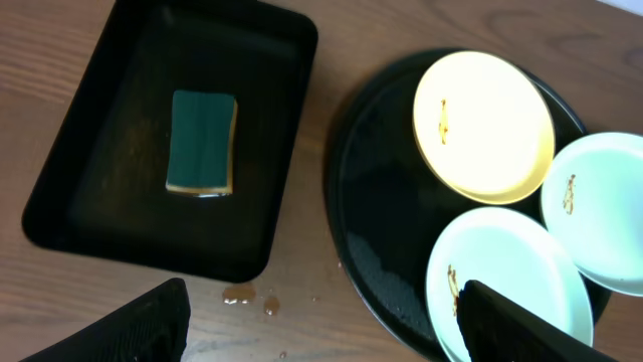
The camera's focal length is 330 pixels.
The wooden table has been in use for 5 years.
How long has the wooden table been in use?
The wooden table has been in use for 5 years.
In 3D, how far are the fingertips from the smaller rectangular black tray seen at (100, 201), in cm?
About 27.7 cm
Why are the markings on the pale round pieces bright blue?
The markings on the pale round pieces are gold-coloured, not blue.
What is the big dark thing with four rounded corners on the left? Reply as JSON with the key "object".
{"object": "tray"}
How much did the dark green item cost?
I can't tell what the dark green item cost from the photo.
